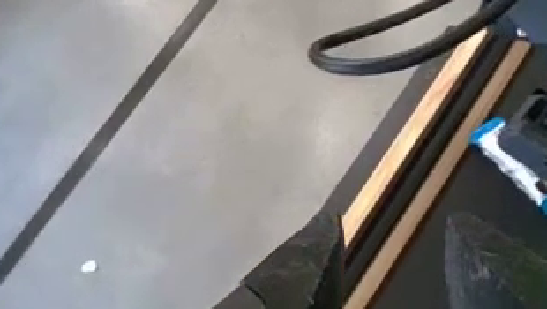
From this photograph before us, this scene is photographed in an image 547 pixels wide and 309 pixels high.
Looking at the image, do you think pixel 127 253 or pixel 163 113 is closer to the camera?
pixel 127 253

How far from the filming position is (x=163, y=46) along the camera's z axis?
78.75 inches

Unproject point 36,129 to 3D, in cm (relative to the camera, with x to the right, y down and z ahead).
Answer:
(-81.8, -8.8, 211.0)

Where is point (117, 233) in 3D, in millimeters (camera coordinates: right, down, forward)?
(-452, 233, 1757)

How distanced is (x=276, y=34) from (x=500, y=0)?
5.248ft

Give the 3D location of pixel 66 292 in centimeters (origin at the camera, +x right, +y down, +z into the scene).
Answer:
(-59.5, 40.0, 175.5)

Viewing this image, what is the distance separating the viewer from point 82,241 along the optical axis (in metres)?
1.807

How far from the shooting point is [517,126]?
281mm

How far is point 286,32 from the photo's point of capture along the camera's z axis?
1779mm

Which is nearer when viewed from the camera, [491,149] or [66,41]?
[491,149]

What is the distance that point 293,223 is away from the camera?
1503 millimetres

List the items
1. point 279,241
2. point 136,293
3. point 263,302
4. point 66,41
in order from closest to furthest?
1. point 263,302
2. point 279,241
3. point 136,293
4. point 66,41

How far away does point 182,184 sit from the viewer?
5.651 ft

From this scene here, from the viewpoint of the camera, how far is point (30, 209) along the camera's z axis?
6.435 ft

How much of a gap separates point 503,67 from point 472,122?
0.058m

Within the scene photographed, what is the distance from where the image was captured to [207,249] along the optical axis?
1.593m

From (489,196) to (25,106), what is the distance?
2054mm

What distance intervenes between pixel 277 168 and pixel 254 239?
20.3cm

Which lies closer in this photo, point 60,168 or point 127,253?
point 127,253

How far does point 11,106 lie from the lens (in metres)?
2.223

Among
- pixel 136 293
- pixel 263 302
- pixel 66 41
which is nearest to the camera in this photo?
pixel 263 302

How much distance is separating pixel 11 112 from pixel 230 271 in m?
1.173

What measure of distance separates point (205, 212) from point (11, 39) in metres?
1.290
